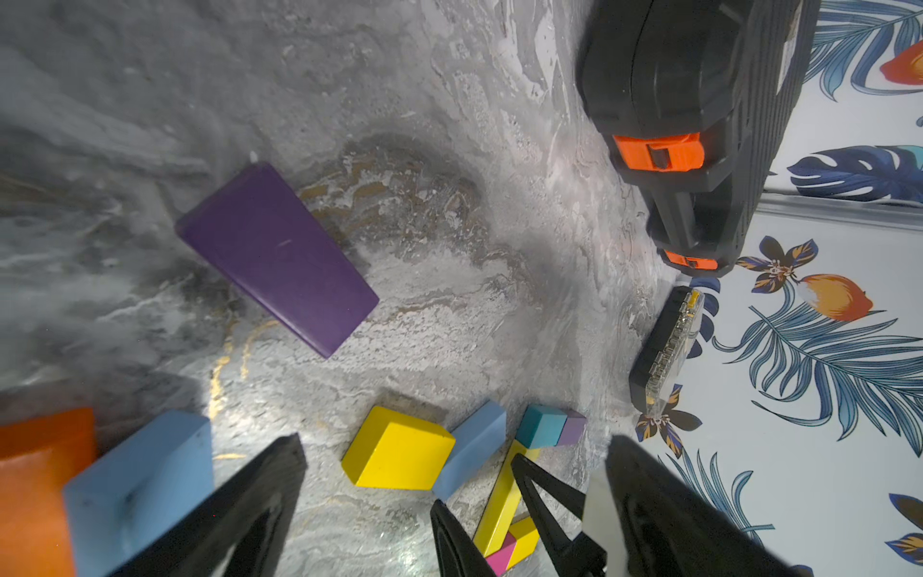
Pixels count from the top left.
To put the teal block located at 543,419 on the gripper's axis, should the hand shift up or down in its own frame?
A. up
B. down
B
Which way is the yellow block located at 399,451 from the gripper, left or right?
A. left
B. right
A
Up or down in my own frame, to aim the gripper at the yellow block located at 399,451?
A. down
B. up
A
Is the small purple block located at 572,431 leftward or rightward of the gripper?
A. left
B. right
B
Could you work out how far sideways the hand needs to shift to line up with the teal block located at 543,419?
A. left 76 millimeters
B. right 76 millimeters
B
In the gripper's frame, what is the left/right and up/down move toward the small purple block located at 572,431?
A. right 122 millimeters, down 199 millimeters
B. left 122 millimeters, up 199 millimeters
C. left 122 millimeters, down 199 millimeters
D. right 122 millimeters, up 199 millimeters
A
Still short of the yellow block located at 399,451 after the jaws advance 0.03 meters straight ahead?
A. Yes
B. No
A
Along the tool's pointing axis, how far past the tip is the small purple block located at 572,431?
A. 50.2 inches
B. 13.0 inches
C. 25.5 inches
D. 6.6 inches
D
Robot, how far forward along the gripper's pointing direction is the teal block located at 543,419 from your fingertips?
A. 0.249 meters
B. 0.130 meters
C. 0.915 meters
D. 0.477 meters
B
